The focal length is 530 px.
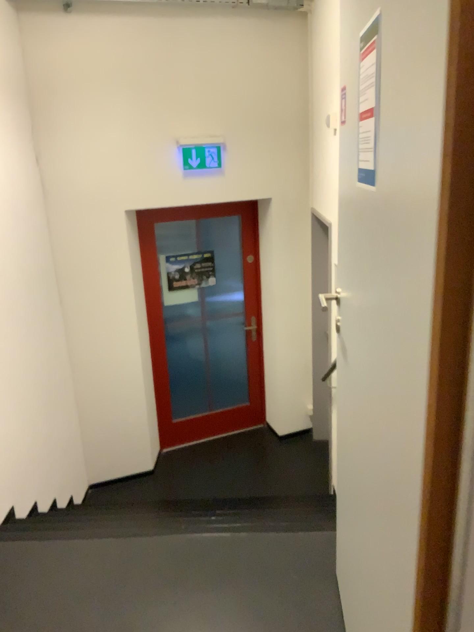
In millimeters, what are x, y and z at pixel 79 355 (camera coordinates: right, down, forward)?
(-1122, 332, 3787)

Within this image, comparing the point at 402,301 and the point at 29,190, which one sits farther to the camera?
the point at 29,190

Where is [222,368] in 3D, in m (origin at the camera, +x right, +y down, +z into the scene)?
(-0.12, 0.52, 4.69)

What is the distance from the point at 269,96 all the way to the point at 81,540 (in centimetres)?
318

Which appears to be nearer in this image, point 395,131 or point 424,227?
point 424,227

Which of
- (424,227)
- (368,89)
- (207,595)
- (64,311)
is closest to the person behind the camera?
(424,227)

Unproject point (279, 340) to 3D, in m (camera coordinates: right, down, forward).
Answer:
(0.36, 0.26, 4.39)

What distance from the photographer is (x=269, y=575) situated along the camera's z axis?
1.86m

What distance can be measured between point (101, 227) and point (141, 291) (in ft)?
1.82

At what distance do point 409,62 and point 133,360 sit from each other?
11.5 feet

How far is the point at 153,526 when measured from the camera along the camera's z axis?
93.3 inches

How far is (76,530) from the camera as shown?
235cm

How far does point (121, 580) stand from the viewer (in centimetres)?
188

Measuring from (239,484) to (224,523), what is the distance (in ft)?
5.79

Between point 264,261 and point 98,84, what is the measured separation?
1.75 m

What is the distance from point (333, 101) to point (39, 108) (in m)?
1.81

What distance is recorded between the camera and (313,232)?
13.8ft

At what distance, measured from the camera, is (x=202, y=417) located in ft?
15.5

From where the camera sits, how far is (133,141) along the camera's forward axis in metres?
3.59

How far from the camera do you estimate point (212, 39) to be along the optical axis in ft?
11.9

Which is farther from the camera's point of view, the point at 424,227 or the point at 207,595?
the point at 207,595

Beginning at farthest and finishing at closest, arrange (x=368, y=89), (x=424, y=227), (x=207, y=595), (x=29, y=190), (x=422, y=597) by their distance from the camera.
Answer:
1. (x=29, y=190)
2. (x=207, y=595)
3. (x=368, y=89)
4. (x=422, y=597)
5. (x=424, y=227)

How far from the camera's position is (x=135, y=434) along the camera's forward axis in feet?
13.6
